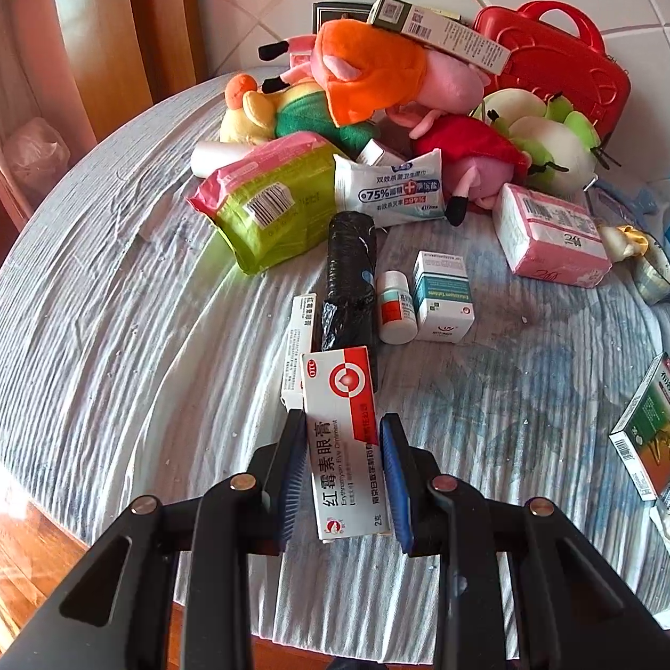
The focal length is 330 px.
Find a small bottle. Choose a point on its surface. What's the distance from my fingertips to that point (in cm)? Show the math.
Where the fingertips would meet: pixel (341, 425), depth: about 13.1 cm
Small bottle: pixel (395, 312), depth: about 20.1 cm
Ahead = object depth - fingertip depth = 20.1 - 13.1 = 7.0 cm
Right of the fingertips: about 3.3 cm
Down from the fingertips: about -5.1 cm
Straight-line distance = sqrt(ahead^2 + right^2 + down^2) = sqrt(7.0^2 + 3.3^2 + (-5.1)^2) = 9.3 cm
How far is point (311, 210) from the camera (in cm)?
23.6
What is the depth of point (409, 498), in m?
0.073
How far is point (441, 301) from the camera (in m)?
0.197
